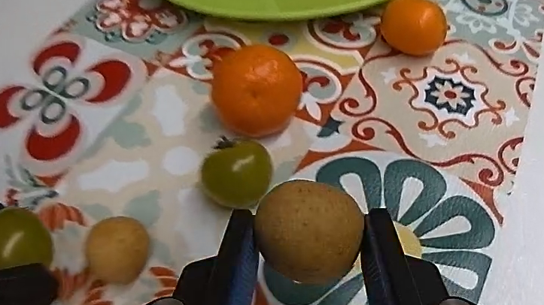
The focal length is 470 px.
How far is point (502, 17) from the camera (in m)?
0.269
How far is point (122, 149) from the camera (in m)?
0.212
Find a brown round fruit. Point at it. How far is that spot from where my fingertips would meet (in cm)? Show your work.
Where the fingertips would meet: at (313, 226), depth ≈ 12.9 cm
Brown round fruit: at (308, 231), depth ≈ 10.0 cm
Forward = object depth − fingertip depth = 10.0 − 12.9 = -2.9 cm
Right of the fingertips ≈ -0.1 cm
Down from the fingertips ≈ -0.7 cm
Straight-line distance = √(forward² + right² + down²) = √((-2.9)² + (-0.1)² + (-0.7)²) = 3.0 cm
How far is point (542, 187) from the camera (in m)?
0.189
